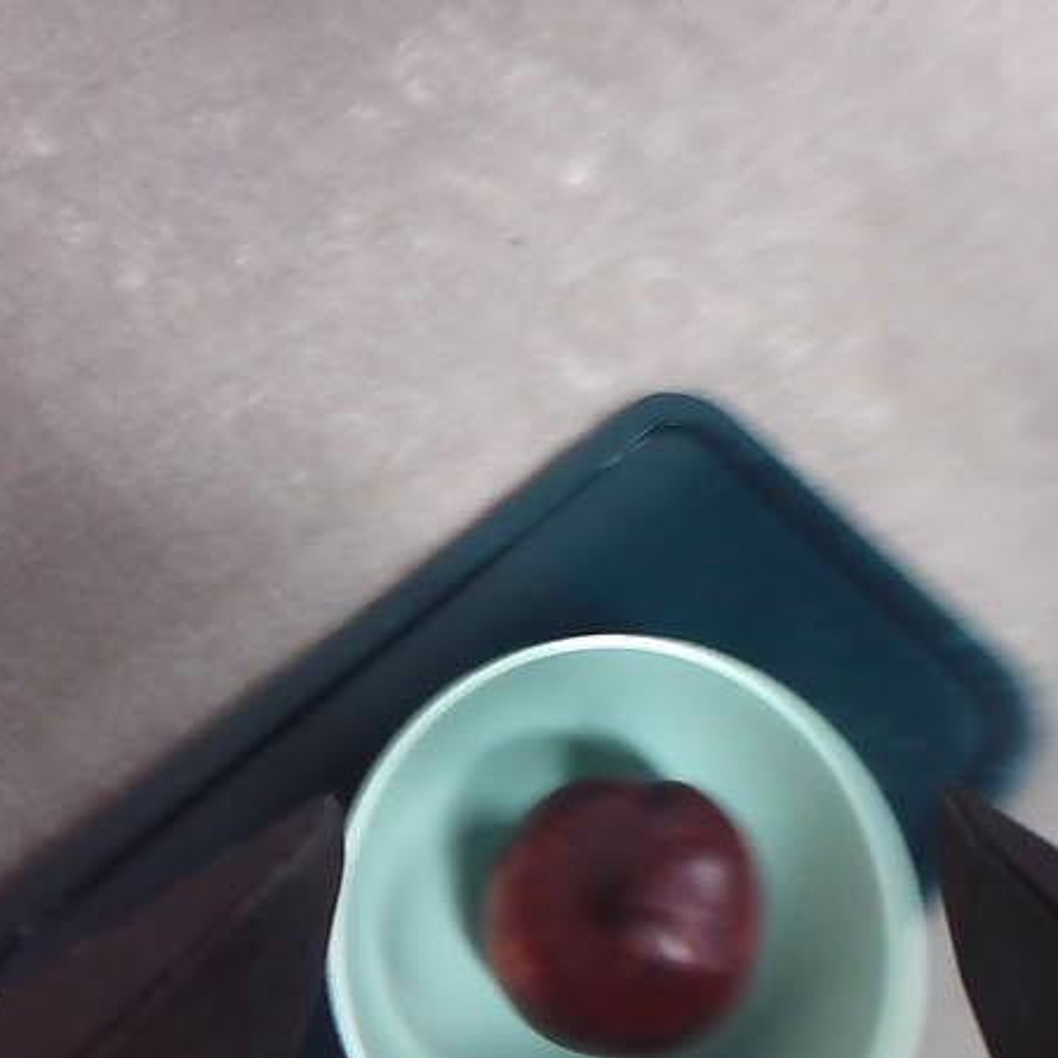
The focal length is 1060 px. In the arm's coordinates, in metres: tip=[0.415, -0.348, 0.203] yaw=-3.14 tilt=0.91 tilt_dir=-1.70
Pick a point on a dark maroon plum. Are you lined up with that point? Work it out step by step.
Dark maroon plum: at (626, 913)
Going straight down, the gripper lands at: (551, 1000)
Error right in the image ≈ 0.014 m
Error up in the image ≈ 0.015 m
Image right, in the arm's axes = (cos(yaw), sin(yaw)) = (cos(-3.14), sin(-3.14)) = (-1.000, -0.002)
Image up, in the arm's axes = (-sin(yaw), cos(yaw)) = (0.002, -1.000)
Move = error right × image right + error up × image up = 0.014 × (-1.000, -0.002) + 0.015 × (0.002, -1.000) = (-0.014, -0.015) m
New position = tip + move = (0.415, -0.348) + (-0.014, -0.015) = (0.401, -0.363) m
Distance to move = √((-0.014)² + (-0.015)²) = 0.021 m
Lined up (within 0.02 m)? 0.021 ≥ 0.02, so no
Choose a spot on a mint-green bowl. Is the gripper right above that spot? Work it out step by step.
Mint-green bowl: at (835, 814)
Going straight down, the gripper lands at: (551, 1000)
Error right in the image ≈ 0.065 m
Error up in the image ≈ 0.041 m
Image right, in the arm's axes = (cos(yaw), sin(yaw)) = (cos(-3.14), sin(-3.14)) = (-1.000, -0.002)
Image up, in the arm's axes = (-sin(yaw), cos(yaw)) = (0.002, -1.000)
Move = error right × image right + error up × image up = 0.065 × (-1.000, -0.002) + 0.041 × (0.002, -1.000) = (-0.065, -0.041) m
New position = tip + move = (0.415, -0.348) + (-0.065, -0.041) = (0.350, -0.389) m
Distance to move = √((-0.065)² + (-0.041)²) = 0.077 m
Lined up (within 0.02 m)? 0.077 ≥ 0.02, so no
